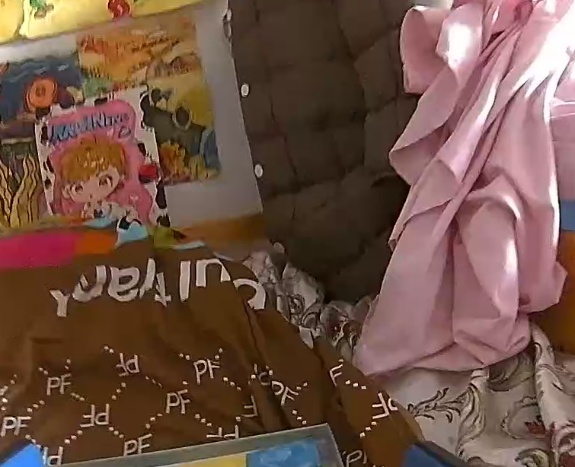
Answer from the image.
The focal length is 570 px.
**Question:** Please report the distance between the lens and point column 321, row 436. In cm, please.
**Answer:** 48.3cm or so.

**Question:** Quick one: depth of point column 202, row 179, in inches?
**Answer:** It's 47.0in away.

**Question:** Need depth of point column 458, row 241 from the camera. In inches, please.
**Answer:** The camera is 19.9in from point column 458, row 241.

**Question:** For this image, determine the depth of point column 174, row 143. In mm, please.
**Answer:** That's 1175mm.

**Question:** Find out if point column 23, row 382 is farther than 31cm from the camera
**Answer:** yes

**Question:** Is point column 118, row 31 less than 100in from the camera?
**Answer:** yes

